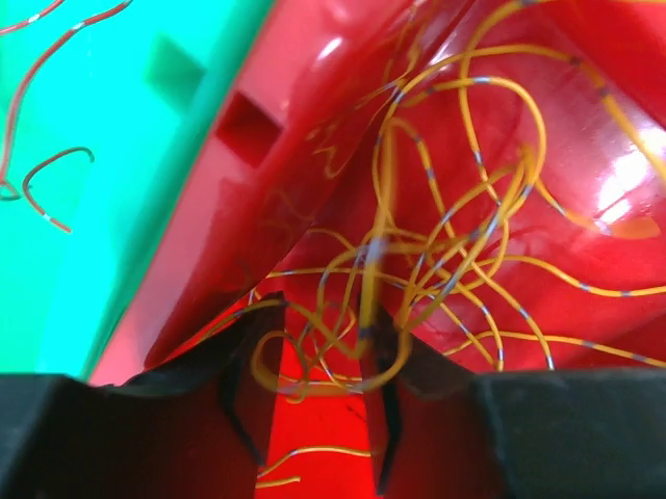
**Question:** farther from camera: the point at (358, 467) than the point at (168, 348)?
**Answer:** Yes

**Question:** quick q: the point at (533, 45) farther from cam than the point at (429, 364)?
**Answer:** Yes

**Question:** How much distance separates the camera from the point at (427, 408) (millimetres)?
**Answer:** 44 millimetres

